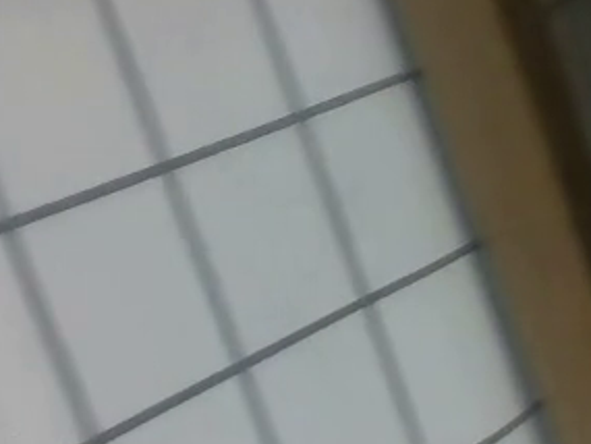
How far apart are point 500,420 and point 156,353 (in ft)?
0.335

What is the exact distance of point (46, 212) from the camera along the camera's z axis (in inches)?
10.72

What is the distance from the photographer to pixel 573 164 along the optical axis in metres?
0.307

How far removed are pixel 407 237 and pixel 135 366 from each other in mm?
86

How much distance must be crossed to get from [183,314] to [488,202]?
0.089 meters

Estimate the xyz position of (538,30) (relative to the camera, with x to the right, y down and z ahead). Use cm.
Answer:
(5.9, -4.7, 30.6)

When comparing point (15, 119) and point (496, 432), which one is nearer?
point (15, 119)

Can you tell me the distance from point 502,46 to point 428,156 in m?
0.040

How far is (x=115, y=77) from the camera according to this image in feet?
0.948

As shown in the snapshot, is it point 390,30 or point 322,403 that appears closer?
point 322,403

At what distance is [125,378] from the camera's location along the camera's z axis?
0.272 m

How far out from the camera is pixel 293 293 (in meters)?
0.302

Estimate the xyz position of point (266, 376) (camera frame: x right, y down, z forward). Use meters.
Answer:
(-0.007, 0.036, 0.292)

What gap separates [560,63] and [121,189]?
0.109 metres

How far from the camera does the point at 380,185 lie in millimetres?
324

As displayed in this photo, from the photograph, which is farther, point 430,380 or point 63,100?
point 430,380

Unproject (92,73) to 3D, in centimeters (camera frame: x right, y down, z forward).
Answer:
(-4.5, -3.2, 28.6)

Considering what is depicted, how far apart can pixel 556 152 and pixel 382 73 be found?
2.09 inches

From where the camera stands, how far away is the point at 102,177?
28.1cm

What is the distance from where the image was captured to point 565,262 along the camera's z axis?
313mm

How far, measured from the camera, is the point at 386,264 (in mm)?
319
